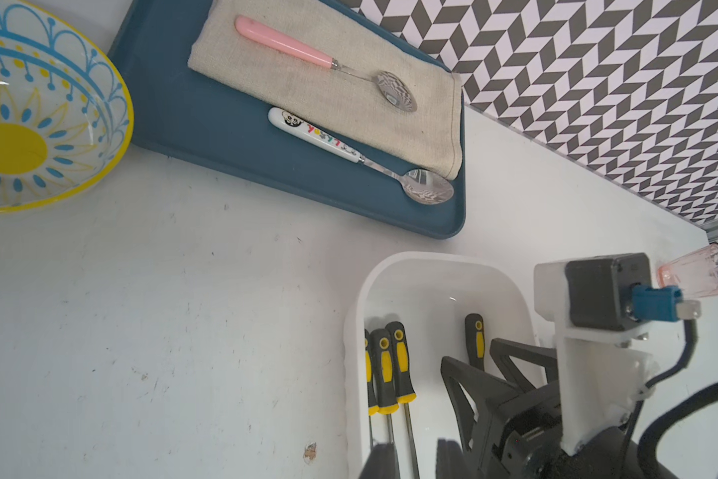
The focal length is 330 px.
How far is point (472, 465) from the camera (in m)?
0.197
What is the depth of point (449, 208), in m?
0.390
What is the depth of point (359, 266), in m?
0.317
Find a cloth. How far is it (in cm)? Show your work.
Position in the image: (308, 87)
Endpoints: (209, 10), (460, 126)
Size in the image = √((460 - 209)² + (126 - 10)²) = 277 px
True size ≈ 28.4 cm
Distance from the camera = focal length · true size / size in the image = 330 · 28.4 / 277 = 33.8 cm
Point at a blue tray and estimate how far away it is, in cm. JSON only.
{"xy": [182, 111], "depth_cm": 27.8}
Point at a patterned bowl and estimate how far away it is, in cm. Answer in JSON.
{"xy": [8, 148], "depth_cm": 21.7}
